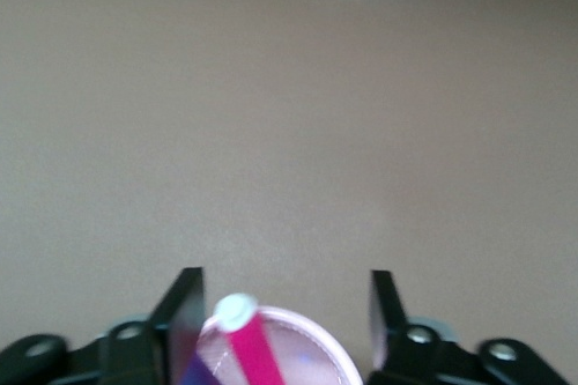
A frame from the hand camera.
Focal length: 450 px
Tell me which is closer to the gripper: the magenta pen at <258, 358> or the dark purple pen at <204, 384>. The magenta pen.
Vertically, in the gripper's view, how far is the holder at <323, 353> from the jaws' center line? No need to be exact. 38mm down.
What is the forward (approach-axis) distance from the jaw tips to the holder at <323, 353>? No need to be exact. Around 21mm.
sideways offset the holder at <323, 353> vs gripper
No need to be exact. 12mm to the right.
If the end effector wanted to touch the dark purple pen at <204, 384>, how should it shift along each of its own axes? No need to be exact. 37mm to the left, 49mm down and 16mm forward.
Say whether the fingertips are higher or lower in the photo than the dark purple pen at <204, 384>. Higher.
